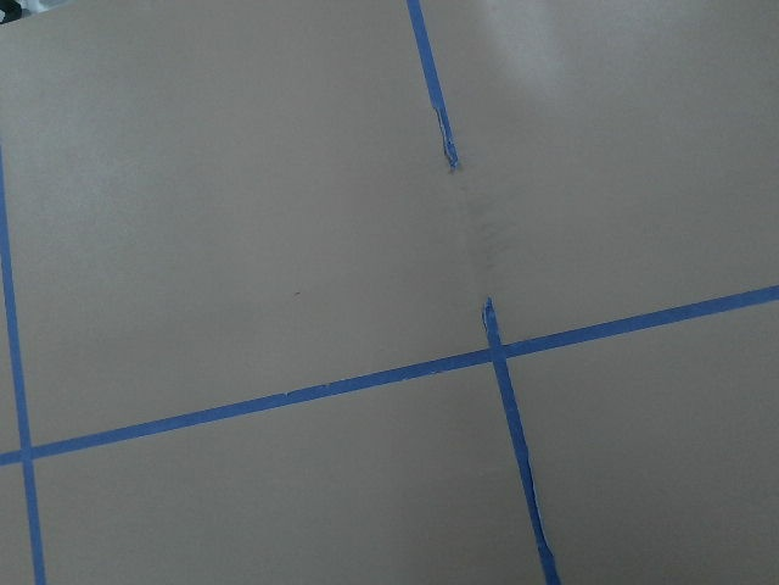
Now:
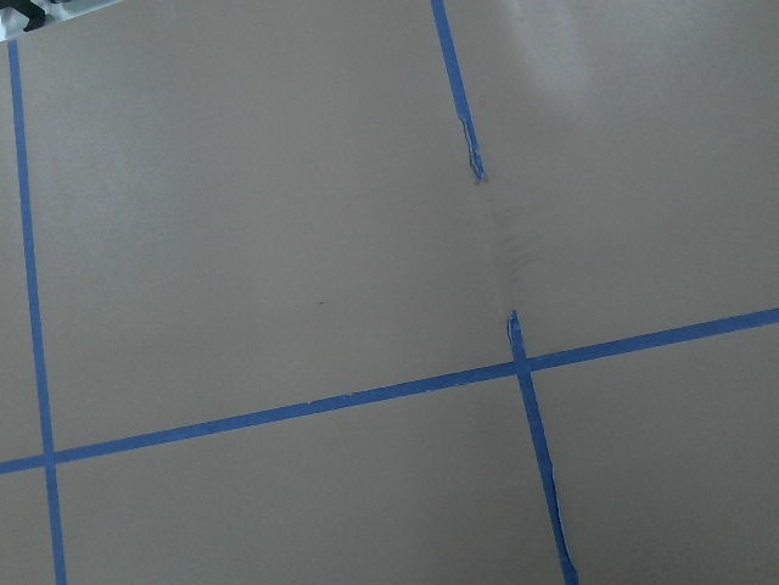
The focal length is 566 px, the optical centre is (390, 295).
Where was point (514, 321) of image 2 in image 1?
[489, 308]
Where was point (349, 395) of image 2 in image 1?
[326, 385]
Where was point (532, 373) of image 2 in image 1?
[507, 360]
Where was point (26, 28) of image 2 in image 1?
[2, 22]
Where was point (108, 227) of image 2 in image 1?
[84, 220]
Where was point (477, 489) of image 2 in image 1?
[454, 476]
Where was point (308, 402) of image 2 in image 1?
[285, 393]
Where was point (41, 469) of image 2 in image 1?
[19, 465]
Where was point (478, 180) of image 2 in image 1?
[453, 169]
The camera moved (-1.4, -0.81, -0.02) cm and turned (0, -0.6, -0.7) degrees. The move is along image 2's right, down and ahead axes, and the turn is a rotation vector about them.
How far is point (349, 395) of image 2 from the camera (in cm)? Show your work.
Same point in image 1: (326, 385)
Lens distortion: small
Without the rotation = (326, 385) rotated by (0, 0.6, 0.7) degrees = (331, 384)
Parallax in x = 331 - 349 = -18 px
Pixels from centre = 331 - 390 = -59 px
Depth = (focal length × move right - pixels from centre × move ahead) / parallax = (566 × (-1.4) - (-59) × (-0.02)) / (-18) = (-792.4 - 1.18) / (-18) = -793.58 / (-18) = 44.1 cm
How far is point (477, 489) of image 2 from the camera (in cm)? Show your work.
Same point in image 1: (454, 476)
Lens distortion: small
Without the rotation = (454, 476) rotated by (0, 0.6, 0.7) degrees = (458, 477)
Parallax in x = 458 - 477 = -19 px
Pixels from centre = 458 - 390 = 68 px
Depth = (focal length × move right - pixels from centre × move ahead) / parallax = (566 × (-1.4) - 68 × (-0.02)) / (-19) = (-792.4 - (-1.36)) / (-19) = -791.04 / (-19) = 41.6 cm
